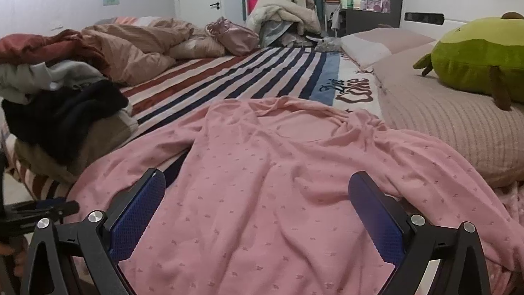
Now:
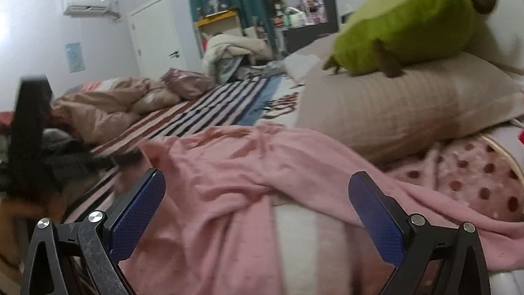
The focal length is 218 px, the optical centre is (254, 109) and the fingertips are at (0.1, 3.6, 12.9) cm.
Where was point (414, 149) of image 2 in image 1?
[504, 184]
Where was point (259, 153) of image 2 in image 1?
[361, 147]
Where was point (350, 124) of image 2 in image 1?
[476, 146]
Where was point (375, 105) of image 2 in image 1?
[493, 134]
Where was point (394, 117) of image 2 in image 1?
[504, 150]
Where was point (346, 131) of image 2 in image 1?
[472, 153]
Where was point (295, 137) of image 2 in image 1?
[420, 144]
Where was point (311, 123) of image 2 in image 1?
[435, 132]
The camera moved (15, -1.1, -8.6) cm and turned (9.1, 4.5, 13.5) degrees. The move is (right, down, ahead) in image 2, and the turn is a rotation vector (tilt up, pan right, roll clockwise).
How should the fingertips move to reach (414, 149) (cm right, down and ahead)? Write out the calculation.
Same point in image 1: (504, 184)
Lens distortion: too large to triangulate
Estimated depth ≈ 23.2 cm
Right of the camera ≈ 21.6 cm
Down from the camera ≈ 5.5 cm
Offset = (right, down, depth) - fingertips = (21.6, 5.5, 23.2) - (0.1, 3.6, 12.9) = (21.5, 1.9, 10.3) cm
Between the fingers? no
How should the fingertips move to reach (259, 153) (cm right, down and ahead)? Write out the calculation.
Same point in image 1: (361, 147)
Lens distortion: too large to triangulate
Estimated depth ≈ 38.9 cm
Right of the camera ≈ 0.8 cm
Down from the camera ≈ 8.1 cm
Offset = (right, down, depth) - fingertips = (0.8, 8.1, 38.9) - (0.1, 3.6, 12.9) = (0.7, 4.5, 26.0) cm
Between the fingers? no
